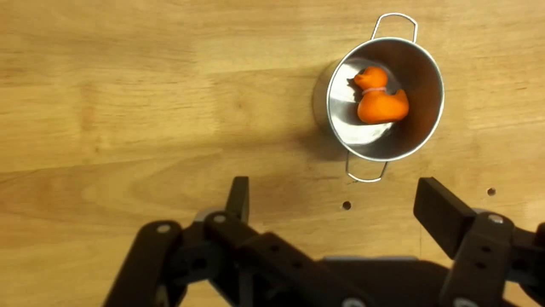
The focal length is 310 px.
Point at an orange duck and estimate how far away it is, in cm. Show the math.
Pixel: (383, 108)
Opposite edges: (378, 67), (384, 122)
Apparent size = √((384 - 378)² + (122 - 67)²) = 55 px
Real size ≈ 5.4 cm
Distance from the camera = focal length × real size / apparent size = 310 × 5.4 / 55 = 30.4 cm
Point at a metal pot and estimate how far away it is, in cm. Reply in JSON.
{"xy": [385, 142], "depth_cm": 29.9}
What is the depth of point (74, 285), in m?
0.317
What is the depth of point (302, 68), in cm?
29.8
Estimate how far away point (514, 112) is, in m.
0.323
